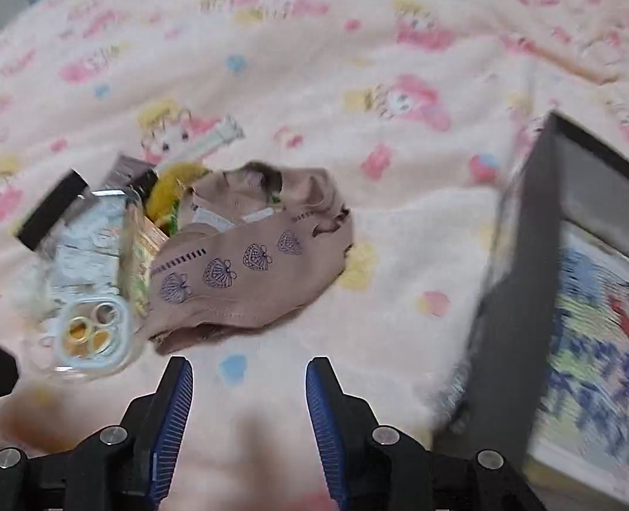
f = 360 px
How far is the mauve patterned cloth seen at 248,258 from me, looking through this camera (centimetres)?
I'd estimate 21 centimetres.
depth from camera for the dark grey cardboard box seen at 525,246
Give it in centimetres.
It's roughly 19 centimetres from the lens.
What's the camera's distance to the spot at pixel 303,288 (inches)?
9 inches from the camera.
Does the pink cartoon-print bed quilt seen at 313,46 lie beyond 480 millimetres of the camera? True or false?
False.
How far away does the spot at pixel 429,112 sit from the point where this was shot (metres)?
Estimated at 0.31 metres.
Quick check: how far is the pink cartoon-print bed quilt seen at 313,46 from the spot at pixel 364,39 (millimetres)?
Roughly 65 millimetres in a straight line.
